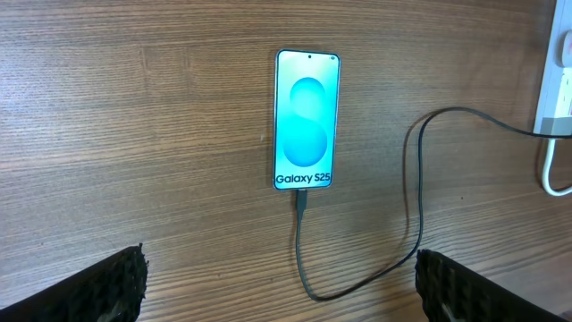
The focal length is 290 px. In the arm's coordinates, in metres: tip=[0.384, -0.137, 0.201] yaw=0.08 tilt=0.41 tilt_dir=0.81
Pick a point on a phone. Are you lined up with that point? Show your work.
Phone: at (307, 84)
Where the gripper would land: (220, 156)
Gap right in the picture: about 0.088 m
Gap up in the picture: about 0.074 m
Picture right, in the arm's axes = (cos(yaw), sin(yaw)) = (cos(0.08), sin(0.08)) = (0.997, 0.080)
Picture up, in the arm's axes = (-sin(yaw), cos(yaw)) = (-0.080, 0.997)
Move = gap right * picture right + gap up * picture up = 0.088 * (0.997, 0.080) + 0.074 * (-0.080, 0.997) = (0.082, 0.081) m
New position = tip + move = (0.384, -0.137) + (0.082, 0.081) = (0.466, -0.056) m
Distance to move = sqrt(0.082^2 + 0.081^2) = 0.115 m
Lined up (within 0.02 m)? 0.115 >= 0.02, so no
